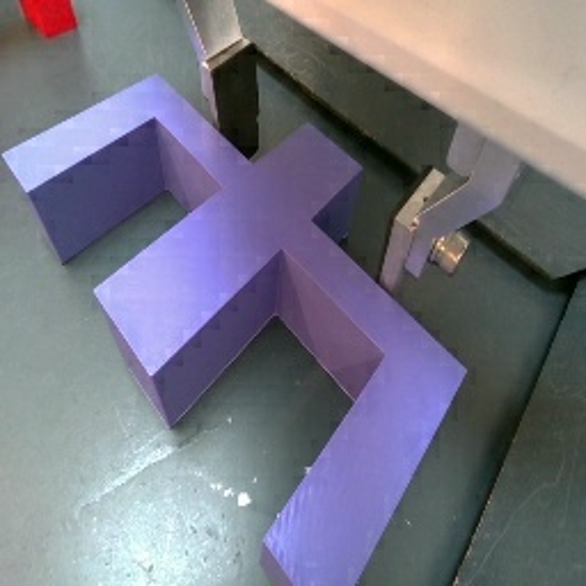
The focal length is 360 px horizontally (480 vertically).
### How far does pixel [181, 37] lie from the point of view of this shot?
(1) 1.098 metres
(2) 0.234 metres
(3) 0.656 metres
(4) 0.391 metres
2

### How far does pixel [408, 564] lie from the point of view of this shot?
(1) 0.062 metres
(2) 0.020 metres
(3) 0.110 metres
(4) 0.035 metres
3

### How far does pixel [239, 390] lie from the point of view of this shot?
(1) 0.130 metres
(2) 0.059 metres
1

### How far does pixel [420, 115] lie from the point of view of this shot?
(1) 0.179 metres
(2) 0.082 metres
1

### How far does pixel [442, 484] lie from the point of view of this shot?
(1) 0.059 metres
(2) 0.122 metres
2

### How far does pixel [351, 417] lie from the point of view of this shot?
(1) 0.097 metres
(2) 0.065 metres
1

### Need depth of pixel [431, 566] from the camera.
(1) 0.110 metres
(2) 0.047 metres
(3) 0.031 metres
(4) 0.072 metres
1

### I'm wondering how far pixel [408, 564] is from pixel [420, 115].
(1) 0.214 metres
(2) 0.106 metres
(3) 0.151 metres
3

